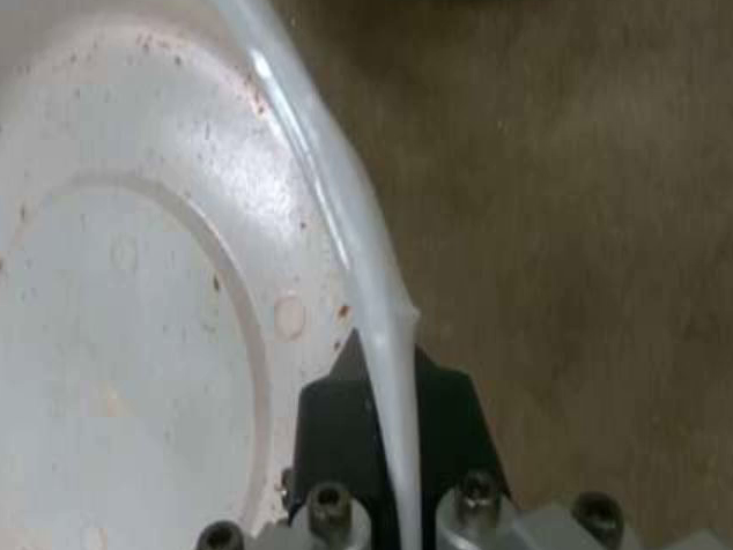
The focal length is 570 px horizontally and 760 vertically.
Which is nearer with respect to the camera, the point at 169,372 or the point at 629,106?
the point at 169,372

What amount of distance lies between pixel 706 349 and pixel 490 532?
0.714m

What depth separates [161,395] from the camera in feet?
0.584

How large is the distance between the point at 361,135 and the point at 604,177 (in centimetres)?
29.4

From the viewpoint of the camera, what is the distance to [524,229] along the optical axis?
0.720 m

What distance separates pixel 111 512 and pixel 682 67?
68.1 cm

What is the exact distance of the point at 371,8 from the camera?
72.5 cm

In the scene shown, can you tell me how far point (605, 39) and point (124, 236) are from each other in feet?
2.063

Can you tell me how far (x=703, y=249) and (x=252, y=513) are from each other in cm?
66.1

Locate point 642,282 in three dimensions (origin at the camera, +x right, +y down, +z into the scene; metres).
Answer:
(0.327, 0.008, 0.696)

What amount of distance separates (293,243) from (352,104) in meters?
0.602

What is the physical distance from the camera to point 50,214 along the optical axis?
18.5 centimetres

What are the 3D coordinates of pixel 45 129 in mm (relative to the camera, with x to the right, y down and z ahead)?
(-107, -36, 184)

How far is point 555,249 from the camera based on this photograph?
714 millimetres

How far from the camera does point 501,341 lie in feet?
2.449

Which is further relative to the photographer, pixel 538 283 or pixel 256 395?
pixel 538 283

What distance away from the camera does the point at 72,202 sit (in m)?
0.183

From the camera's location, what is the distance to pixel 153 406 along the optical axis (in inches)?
7.04

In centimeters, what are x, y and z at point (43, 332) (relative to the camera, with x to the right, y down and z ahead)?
(-11.2, 1.5, 18.7)

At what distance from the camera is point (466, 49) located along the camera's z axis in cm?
70.6

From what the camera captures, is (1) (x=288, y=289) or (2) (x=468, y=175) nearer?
(1) (x=288, y=289)
